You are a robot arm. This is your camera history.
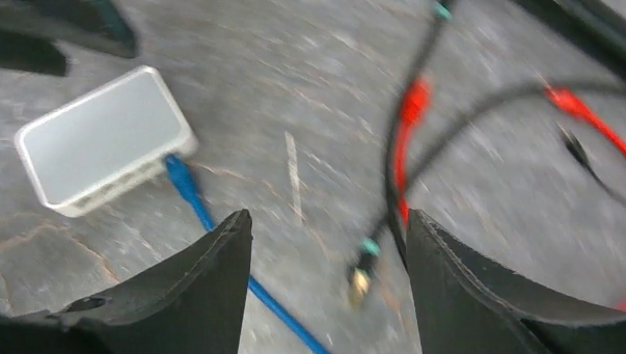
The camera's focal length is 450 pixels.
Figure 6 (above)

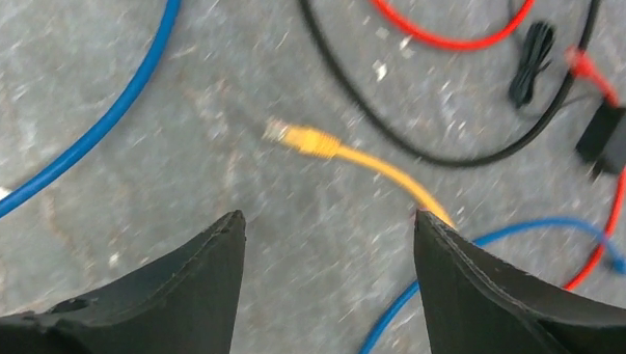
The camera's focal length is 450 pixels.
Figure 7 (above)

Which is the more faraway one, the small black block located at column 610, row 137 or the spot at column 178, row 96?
The small black block located at column 610, row 137.

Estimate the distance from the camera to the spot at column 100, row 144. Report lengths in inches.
8.4 inches.

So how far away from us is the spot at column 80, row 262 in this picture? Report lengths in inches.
8.6 inches.

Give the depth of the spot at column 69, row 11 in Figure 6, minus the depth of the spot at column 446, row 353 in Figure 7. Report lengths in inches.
3.5 inches.

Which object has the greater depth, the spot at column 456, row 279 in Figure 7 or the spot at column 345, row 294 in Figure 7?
The spot at column 345, row 294 in Figure 7.

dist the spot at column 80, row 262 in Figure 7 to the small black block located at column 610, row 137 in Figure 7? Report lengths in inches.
14.7 inches.

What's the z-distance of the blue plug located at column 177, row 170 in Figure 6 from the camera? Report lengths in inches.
12.1 inches.

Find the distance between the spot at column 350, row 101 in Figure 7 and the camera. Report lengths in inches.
10.4 inches.

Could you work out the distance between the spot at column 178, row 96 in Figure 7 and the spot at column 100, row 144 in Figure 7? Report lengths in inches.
1.7 inches.

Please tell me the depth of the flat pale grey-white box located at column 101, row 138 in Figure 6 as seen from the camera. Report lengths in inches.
12.2 inches.

